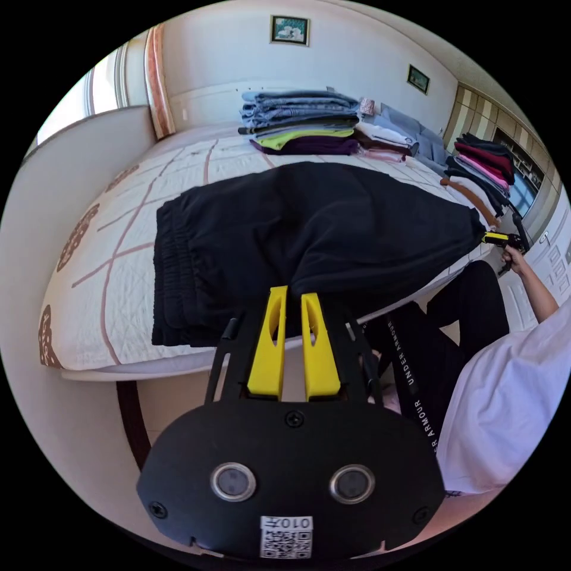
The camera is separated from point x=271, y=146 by 0.462 m.
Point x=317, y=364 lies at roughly 0.072 m from the camera.
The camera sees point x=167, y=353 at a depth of 0.221 m.
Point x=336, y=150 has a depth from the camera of 0.551 m.
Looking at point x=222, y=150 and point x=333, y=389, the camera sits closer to point x=333, y=389.
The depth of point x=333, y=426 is 0.044 m.
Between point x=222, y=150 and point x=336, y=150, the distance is 0.500 m.
